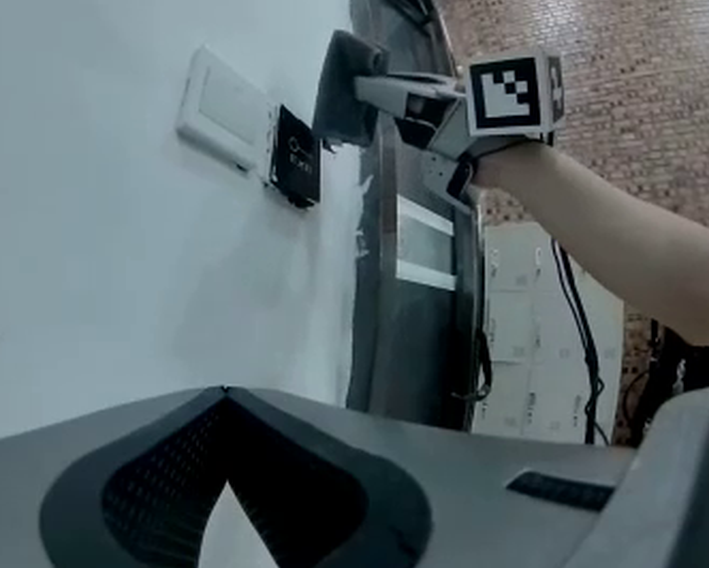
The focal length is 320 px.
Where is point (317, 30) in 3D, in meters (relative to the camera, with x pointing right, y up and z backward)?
(-0.028, 0.351, -0.371)

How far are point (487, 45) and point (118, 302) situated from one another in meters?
3.794

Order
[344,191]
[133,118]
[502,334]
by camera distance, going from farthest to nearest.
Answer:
[502,334] > [344,191] > [133,118]

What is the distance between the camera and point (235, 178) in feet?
0.781

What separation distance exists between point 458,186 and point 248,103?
0.695 feet

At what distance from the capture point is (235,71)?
0.224m

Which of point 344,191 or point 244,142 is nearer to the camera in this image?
point 244,142

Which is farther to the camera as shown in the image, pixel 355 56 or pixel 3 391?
pixel 355 56

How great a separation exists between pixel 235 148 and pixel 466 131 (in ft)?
0.652

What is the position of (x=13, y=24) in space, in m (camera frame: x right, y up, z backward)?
(-0.163, 0.129, -0.066)

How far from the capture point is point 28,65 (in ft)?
0.265

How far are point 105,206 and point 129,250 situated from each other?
0.101 ft

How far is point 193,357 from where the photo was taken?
21.0cm

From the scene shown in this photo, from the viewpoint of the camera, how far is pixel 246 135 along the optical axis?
0.239 m

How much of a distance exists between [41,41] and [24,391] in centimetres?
19.2

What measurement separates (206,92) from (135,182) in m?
0.098

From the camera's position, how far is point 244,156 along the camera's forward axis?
0.238m

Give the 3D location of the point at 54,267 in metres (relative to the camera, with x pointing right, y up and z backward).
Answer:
(-0.146, 0.000, -0.116)

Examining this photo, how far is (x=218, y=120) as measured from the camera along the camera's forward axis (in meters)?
0.210

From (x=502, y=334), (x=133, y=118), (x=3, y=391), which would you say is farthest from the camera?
(x=502, y=334)

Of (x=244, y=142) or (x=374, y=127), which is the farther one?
(x=374, y=127)

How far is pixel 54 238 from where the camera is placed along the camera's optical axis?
0.114 meters

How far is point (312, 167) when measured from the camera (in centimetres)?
33.1
